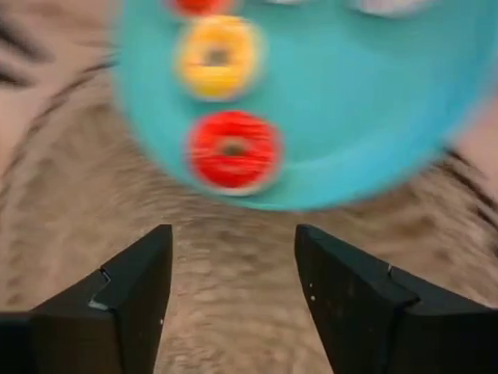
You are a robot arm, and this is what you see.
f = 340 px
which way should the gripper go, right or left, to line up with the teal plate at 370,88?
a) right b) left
a)
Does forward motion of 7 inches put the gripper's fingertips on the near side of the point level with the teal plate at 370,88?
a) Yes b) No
b)
